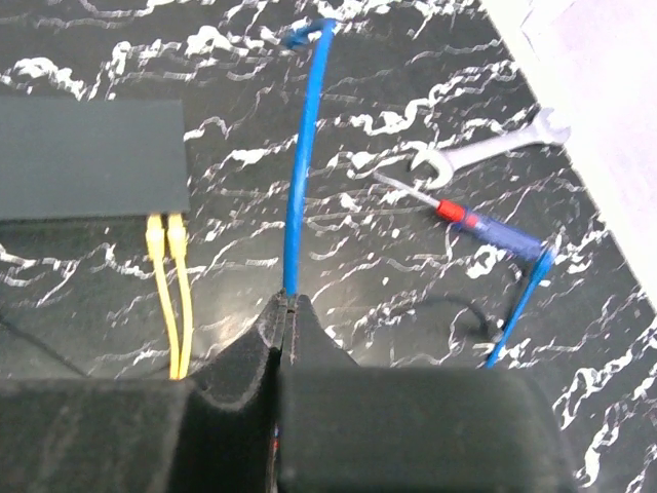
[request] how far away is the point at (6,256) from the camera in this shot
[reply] About 32.4 cm.
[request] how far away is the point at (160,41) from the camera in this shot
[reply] About 40.9 cm.
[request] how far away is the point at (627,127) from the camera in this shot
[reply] About 48.3 cm.
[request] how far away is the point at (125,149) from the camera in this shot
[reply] About 34.7 cm.
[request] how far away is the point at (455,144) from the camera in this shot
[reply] About 48.3 cm.
